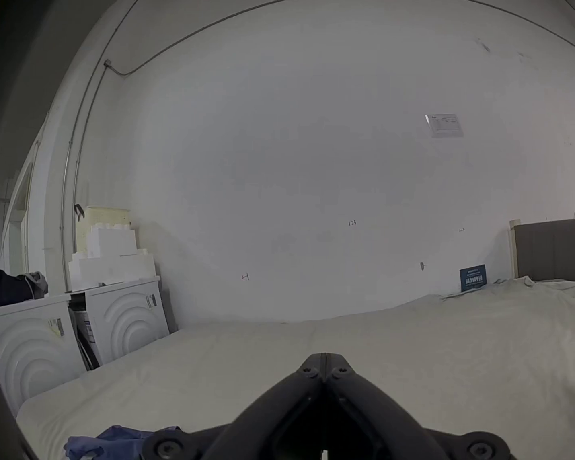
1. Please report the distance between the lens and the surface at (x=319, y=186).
Roughly 121.3 cm.
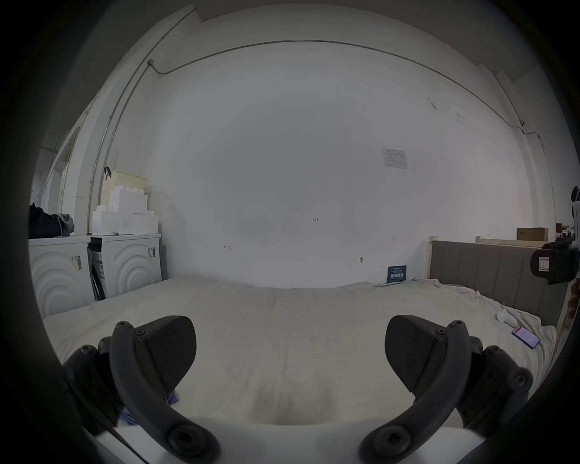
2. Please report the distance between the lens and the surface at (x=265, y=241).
Roughly 119.5 cm.
